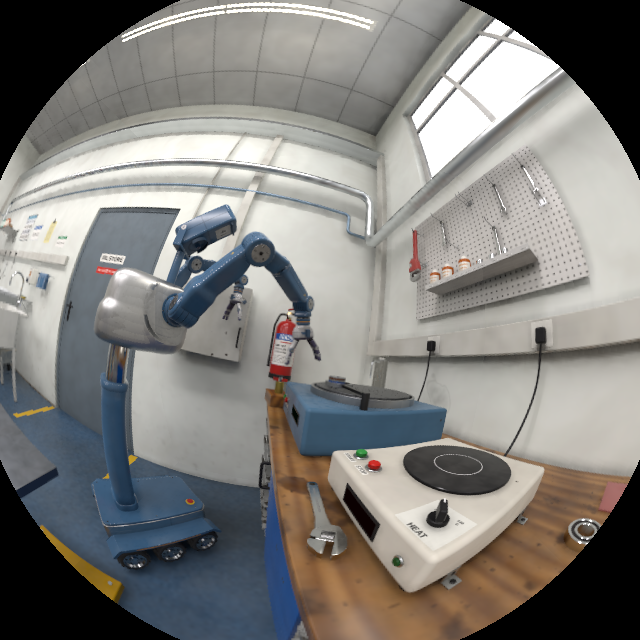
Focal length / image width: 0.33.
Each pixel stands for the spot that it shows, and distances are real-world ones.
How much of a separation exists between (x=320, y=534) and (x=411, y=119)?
2.860 metres

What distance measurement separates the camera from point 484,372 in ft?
1.999

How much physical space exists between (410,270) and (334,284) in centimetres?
70.0

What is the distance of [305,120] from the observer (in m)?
1.899

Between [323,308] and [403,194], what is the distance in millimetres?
1144

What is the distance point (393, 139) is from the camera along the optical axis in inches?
63.79

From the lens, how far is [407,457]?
0.315 m

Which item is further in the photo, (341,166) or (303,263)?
(341,166)

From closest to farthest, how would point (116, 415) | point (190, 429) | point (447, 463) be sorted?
1. point (447, 463)
2. point (116, 415)
3. point (190, 429)

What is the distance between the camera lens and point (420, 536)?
0.367 ft

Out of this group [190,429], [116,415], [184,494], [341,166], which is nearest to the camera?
[116,415]

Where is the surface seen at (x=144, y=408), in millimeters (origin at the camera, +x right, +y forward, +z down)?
(-1333, 1104, 672)

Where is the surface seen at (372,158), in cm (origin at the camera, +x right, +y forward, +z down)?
(61.4, 190.1, -188.8)

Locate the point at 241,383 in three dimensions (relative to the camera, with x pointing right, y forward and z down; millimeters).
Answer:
(-546, 1349, 442)

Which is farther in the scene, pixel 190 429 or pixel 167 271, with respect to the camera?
pixel 167 271

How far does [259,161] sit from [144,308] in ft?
6.236

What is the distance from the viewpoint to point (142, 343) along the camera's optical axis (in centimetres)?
52.8

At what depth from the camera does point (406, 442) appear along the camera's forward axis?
1.778 feet

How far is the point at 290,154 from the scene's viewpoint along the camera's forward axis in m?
1.735

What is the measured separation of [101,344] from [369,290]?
2.376 m

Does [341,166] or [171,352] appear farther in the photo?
[341,166]

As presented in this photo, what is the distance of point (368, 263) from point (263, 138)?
1885mm

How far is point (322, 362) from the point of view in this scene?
1.520 metres
